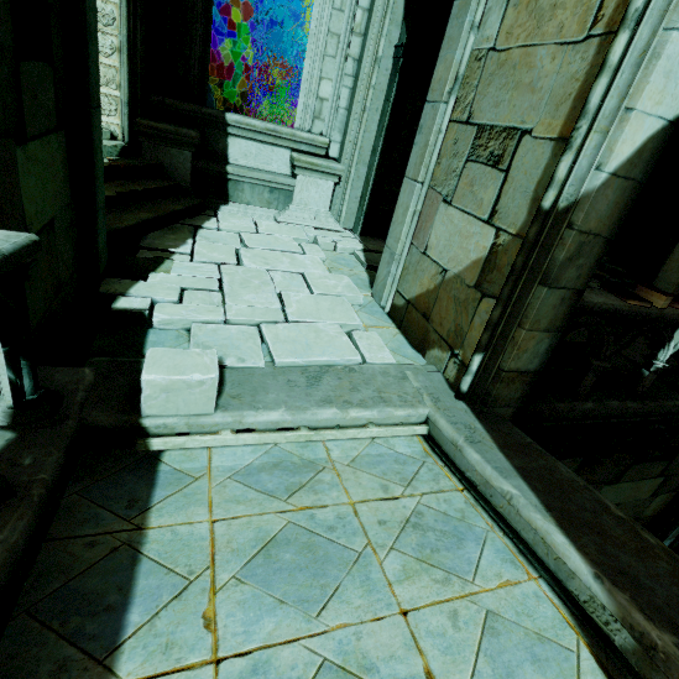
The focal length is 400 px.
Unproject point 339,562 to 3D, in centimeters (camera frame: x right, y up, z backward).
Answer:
(1, -127, -233)

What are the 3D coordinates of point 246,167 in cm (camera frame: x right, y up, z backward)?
(-171, 323, -735)

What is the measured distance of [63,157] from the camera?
3.34 metres

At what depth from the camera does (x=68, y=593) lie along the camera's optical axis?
197cm

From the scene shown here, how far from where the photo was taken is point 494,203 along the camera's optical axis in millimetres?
3495

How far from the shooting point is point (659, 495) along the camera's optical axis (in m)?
6.75

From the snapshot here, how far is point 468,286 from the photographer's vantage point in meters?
3.81

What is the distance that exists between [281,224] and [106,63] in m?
3.37

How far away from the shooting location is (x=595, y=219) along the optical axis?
2.85 meters

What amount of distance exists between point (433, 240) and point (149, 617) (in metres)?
3.97

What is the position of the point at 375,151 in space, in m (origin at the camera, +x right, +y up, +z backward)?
(0.69, 3.58, -7.32)

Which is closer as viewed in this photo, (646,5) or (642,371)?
(646,5)

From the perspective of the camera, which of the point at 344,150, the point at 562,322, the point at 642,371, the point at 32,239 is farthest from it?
the point at 344,150

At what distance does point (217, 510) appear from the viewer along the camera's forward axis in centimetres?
257

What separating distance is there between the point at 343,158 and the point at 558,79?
525cm

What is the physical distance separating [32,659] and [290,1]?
17.0 metres

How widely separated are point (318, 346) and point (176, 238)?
10.1ft

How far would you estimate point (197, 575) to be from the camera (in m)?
2.14

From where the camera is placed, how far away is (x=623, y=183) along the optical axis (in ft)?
8.98

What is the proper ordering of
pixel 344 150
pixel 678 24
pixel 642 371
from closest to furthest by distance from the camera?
1. pixel 678 24
2. pixel 642 371
3. pixel 344 150

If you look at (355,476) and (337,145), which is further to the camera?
(337,145)

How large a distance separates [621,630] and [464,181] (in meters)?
3.63

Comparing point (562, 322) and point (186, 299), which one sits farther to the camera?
point (186, 299)
